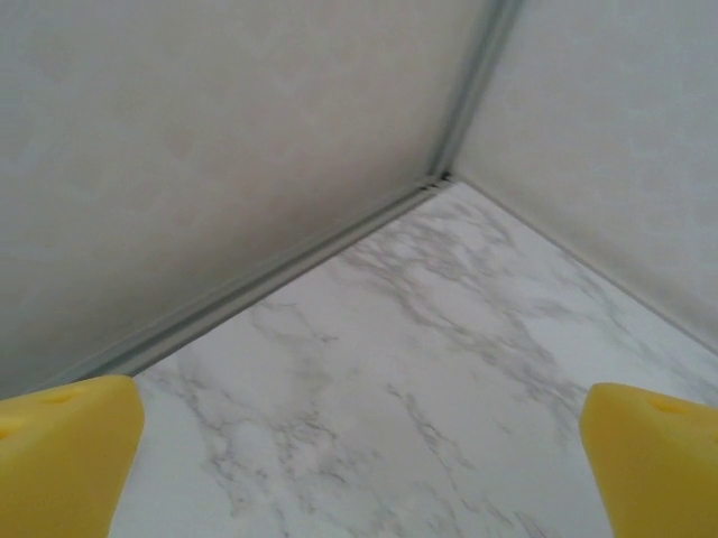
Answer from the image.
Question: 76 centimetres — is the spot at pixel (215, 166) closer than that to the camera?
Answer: yes

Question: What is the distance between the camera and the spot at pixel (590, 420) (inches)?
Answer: Looks like 3.6 inches.

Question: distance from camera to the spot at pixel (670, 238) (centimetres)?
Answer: About 50.5 centimetres from the camera.

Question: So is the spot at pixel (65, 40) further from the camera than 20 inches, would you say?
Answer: no

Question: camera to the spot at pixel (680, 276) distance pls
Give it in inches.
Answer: That's 20.3 inches.

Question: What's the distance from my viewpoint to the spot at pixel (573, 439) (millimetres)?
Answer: It's 390 millimetres away.

